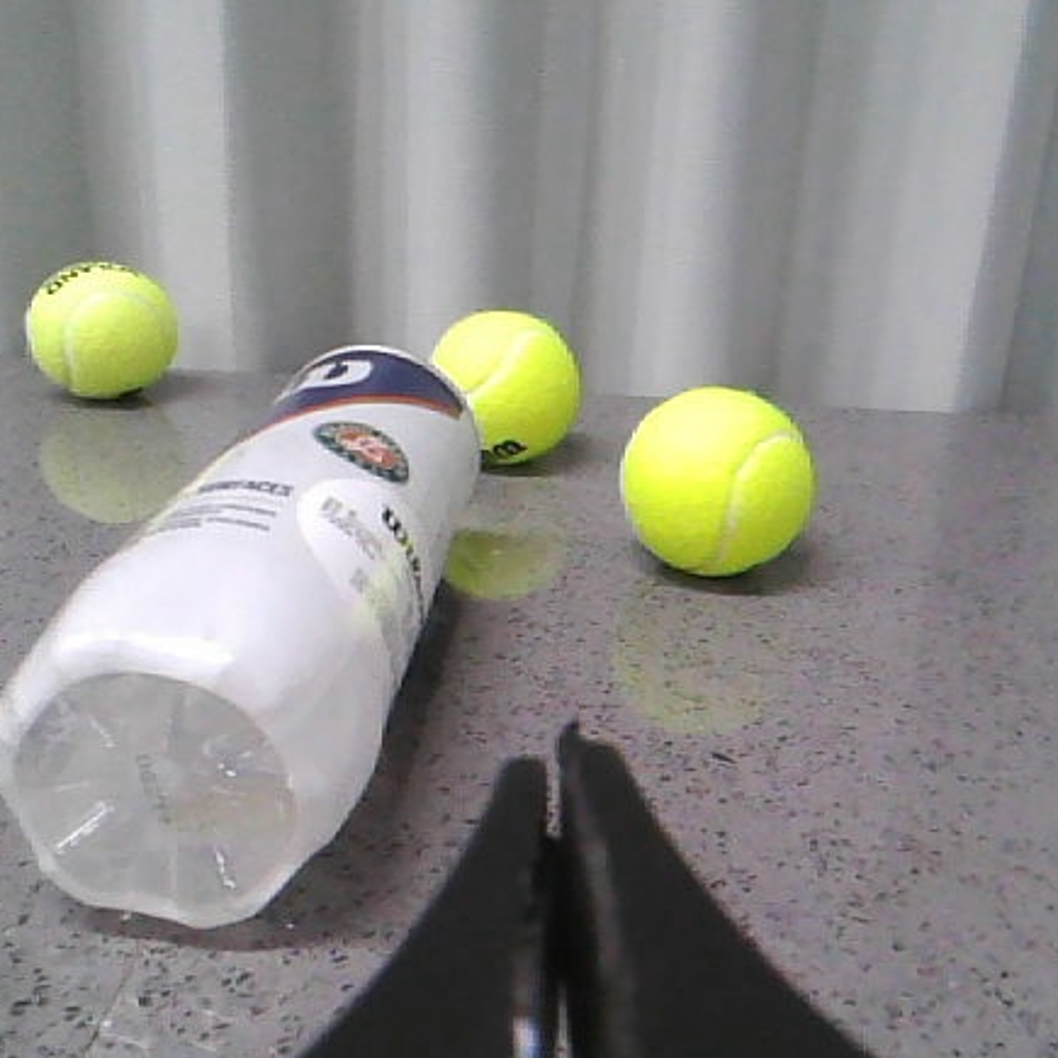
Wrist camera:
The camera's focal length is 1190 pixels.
<question>For a two-finger grasp, how wide is the tennis can at x=244, y=662?</question>
<answer>About 0.072 m</answer>
<question>Find the distance between the tennis can at x=244, y=662 and the camera.</question>
<answer>About 0.225 m</answer>
